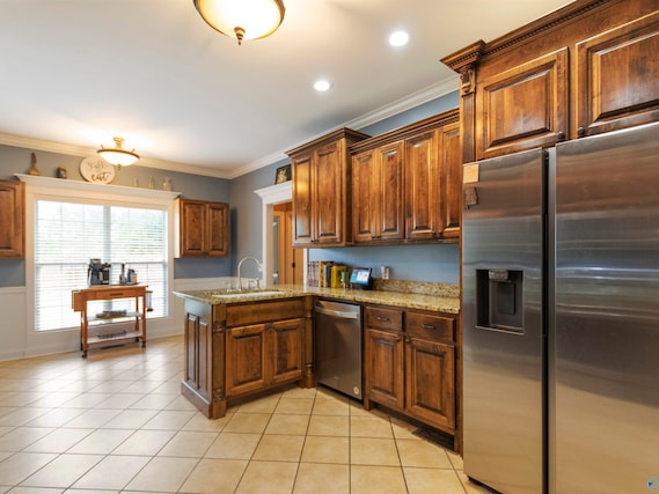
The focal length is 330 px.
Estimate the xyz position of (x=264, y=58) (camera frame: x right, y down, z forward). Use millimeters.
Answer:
(-490, -1419, 2492)

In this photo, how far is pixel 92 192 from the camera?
4.61 meters

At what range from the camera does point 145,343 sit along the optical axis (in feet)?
15.5

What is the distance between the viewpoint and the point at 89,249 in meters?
4.67

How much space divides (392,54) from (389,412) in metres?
2.79

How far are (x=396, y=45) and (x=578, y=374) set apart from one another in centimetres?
227

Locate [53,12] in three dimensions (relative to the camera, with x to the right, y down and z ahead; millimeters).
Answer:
(-1687, -1438, 2005)

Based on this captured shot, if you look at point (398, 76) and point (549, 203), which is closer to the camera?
point (549, 203)

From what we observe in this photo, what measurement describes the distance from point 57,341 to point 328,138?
14.6 feet

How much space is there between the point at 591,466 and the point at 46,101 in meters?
4.83

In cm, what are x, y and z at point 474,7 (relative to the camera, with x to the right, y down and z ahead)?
(88, -146, 204)

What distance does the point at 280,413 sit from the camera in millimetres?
2705

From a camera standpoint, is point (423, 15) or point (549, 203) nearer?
point (549, 203)

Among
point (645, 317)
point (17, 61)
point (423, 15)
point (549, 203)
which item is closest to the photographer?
point (645, 317)

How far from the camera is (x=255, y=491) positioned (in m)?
1.81

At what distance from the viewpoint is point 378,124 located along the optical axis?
352cm

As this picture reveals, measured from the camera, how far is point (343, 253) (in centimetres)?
383

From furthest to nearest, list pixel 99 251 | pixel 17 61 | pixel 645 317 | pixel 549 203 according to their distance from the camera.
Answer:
pixel 99 251 → pixel 17 61 → pixel 549 203 → pixel 645 317

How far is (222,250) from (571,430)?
4.98m

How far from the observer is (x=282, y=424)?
253cm

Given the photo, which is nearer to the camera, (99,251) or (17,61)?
(17,61)

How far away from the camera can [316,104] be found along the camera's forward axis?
332 centimetres

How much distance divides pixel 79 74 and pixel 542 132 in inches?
133
